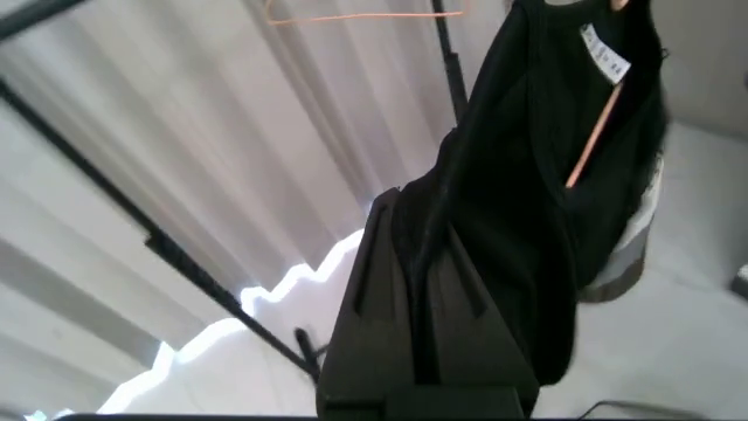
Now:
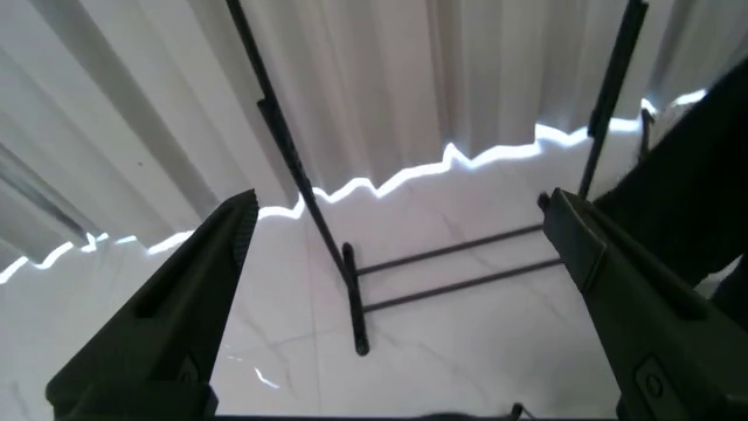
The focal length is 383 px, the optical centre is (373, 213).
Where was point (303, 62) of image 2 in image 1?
[198, 177]
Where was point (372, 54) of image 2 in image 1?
[261, 149]
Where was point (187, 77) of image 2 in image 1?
[86, 227]
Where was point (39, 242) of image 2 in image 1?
out of view
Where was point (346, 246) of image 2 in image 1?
[298, 331]
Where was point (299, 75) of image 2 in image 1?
[199, 189]
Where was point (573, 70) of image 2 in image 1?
[447, 105]
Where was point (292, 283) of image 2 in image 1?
[255, 389]
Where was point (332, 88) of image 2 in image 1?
[235, 190]
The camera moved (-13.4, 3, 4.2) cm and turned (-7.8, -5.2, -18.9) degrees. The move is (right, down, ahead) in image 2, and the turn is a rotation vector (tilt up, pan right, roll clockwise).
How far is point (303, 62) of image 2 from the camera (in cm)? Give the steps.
Match in image 1: (198, 177)
Lens distortion: small
Without the rotation = (198, 177) rotated by (7.8, 5.2, 18.9) degrees = (262, 77)
Shift in x = 262 - 303 = -41 px
Pixels from centre = 262 - 373 = -111 px
Depth = (focal length * move right - pixels from centre * move ahead) / shift = (383 * (-13.4) - (-111) * 4.2) / (-41) = (-5132.2 - (-466.2)) / (-41) = -4666 / (-41) = 113.8 cm
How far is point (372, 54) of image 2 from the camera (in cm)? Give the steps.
Match in image 1: (261, 149)
Lens distortion: small
Without the rotation = (261, 149) rotated by (7.8, 5.2, 18.9) degrees = (329, 68)
Shift in x = 329 - 372 = -43 px
Pixels from centre = 329 - 373 = -44 px
Depth = (focal length * move right - pixels from centre * move ahead) / shift = (383 * (-13.4) - (-44) * 4.2) / (-43) = (-5132.2 - (-184.8)) / (-43) = -4947.4 / (-43) = 115.1 cm
